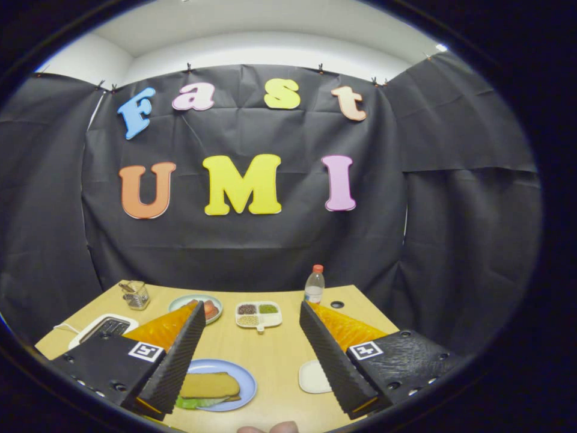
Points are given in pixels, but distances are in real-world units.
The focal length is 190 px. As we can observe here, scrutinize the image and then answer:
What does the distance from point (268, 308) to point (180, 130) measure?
3.250ft

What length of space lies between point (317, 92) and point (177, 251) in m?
1.209

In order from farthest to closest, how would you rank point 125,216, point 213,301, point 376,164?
point 376,164 > point 125,216 > point 213,301

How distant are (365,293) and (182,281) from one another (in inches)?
40.45

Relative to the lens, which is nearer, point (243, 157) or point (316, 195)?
point (243, 157)

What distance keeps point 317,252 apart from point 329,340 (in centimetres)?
87.3

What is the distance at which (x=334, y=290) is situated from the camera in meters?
0.786

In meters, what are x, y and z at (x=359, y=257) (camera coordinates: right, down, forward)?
(0.390, 0.246, 0.983)

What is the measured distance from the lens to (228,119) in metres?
0.791

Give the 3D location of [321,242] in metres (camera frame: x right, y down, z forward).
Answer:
(0.166, 0.142, 0.937)

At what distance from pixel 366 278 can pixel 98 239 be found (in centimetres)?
153.0

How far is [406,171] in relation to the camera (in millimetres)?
888

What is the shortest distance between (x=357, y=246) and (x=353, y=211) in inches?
8.20

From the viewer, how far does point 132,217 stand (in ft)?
2.366

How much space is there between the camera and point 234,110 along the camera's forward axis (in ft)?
2.590

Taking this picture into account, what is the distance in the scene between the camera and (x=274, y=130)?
0.839 meters

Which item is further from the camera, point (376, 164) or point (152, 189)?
point (376, 164)

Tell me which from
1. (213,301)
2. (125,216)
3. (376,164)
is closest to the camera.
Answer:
(213,301)

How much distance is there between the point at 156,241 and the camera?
76.4 centimetres

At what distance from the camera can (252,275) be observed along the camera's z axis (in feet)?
2.883

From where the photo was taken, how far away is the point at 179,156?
77.1 centimetres

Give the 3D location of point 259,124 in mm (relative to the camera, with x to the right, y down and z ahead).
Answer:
(-120, -508, 822)
